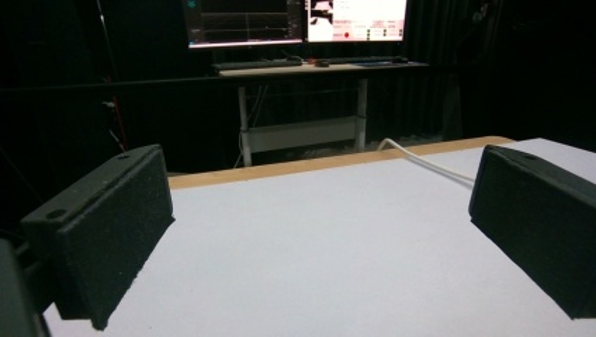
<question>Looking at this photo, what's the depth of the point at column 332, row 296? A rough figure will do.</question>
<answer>10 in</answer>
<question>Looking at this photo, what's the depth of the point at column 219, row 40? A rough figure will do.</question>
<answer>63 in</answer>
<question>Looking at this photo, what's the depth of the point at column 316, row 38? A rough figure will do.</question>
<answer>70 in</answer>
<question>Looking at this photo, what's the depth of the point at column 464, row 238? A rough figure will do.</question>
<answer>13 in</answer>
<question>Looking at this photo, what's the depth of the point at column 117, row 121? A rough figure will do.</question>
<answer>74 in</answer>
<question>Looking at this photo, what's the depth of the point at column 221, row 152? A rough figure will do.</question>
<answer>87 in</answer>
